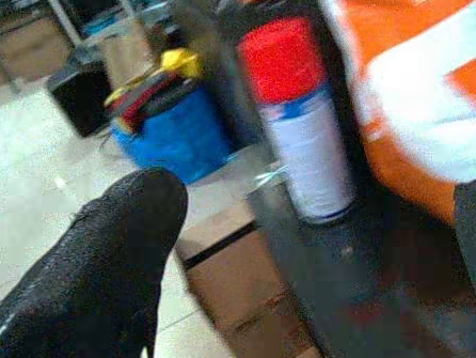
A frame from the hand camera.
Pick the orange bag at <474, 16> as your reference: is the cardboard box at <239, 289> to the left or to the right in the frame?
Left
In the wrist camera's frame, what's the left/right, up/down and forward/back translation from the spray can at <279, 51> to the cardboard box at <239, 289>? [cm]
8.1 centimetres to the left; 32.6 centimetres down; 50.2 centimetres forward
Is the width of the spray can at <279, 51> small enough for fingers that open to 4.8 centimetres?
No
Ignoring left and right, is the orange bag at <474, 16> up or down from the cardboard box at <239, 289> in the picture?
Up
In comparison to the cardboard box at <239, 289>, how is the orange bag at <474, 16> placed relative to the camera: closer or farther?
Closer
